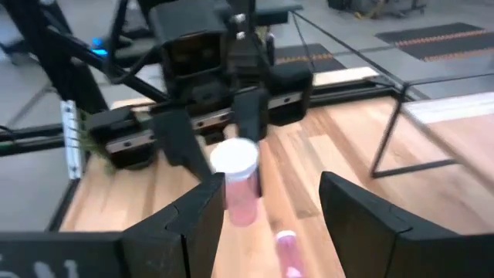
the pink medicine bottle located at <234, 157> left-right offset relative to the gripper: 2 cm to the left.
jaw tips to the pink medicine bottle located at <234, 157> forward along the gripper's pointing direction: 3 cm.
